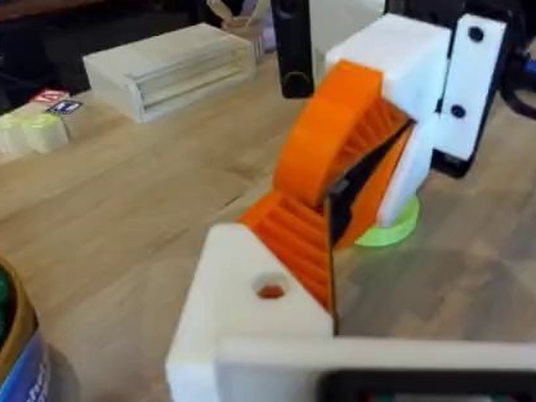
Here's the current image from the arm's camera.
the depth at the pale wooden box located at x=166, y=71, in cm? 59.1 cm.
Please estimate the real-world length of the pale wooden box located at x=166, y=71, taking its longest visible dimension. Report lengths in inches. About 8.5 in.
